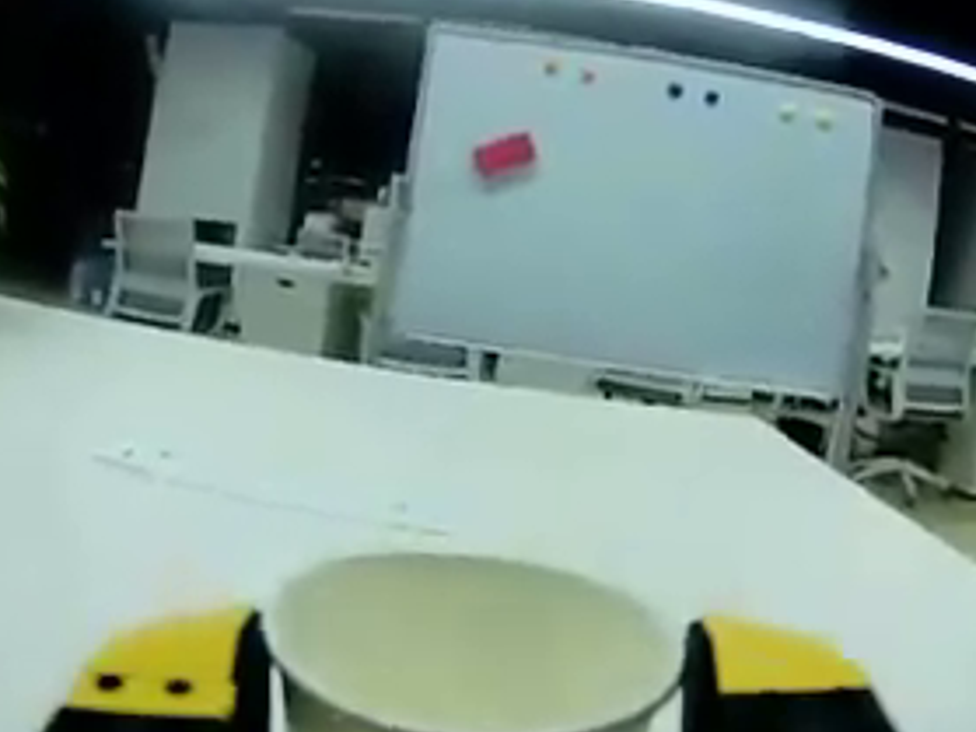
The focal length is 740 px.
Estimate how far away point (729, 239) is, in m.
1.298
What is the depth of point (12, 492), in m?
0.415
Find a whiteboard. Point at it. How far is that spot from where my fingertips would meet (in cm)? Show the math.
Where the fingertips would meet: pixel (543, 568), depth ≈ 12.8 cm
Whiteboard: pixel (680, 229), depth ≈ 130.7 cm
Ahead = object depth − fingertip depth = 130.7 − 12.8 = 117.9 cm
Right of the fingertips ≈ 34.8 cm
Down from the fingertips ≈ -12.4 cm
Straight-line distance = √(ahead² + right² + down²) = √(117.9² + 34.8² + (-12.4)²) = 123.6 cm
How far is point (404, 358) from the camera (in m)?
3.234
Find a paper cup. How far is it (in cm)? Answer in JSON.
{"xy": [470, 695], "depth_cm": 11.3}
